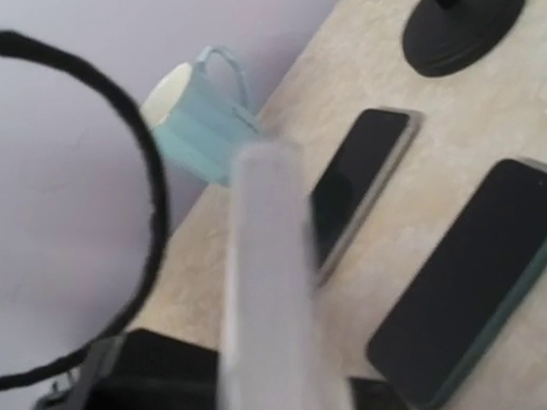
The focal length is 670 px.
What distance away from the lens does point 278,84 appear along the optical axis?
0.762 m

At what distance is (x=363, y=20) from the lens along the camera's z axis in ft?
2.109

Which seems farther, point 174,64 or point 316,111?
point 174,64

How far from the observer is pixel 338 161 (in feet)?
1.707

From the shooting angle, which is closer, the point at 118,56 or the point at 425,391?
the point at 425,391

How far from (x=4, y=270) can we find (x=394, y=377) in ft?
1.614

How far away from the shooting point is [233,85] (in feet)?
2.424

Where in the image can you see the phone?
[274, 367]

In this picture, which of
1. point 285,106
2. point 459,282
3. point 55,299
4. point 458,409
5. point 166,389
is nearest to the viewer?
point 166,389

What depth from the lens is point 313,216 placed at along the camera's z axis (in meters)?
0.505

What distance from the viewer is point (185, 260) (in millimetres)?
655

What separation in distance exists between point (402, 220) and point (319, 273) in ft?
0.227

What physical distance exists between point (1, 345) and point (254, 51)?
43.5 centimetres

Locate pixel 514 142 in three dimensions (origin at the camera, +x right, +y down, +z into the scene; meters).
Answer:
(0.149, -0.040, 0.398)

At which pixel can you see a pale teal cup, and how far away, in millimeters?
[203, 117], 578 millimeters

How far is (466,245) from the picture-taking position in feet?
1.212

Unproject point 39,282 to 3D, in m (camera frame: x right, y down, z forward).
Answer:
(-0.258, 0.083, 0.714)

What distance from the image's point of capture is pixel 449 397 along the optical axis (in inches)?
13.11

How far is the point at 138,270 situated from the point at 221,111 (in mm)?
254

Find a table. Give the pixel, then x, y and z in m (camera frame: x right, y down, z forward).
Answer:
(391,224), at (0.080, 0.013, 0.446)
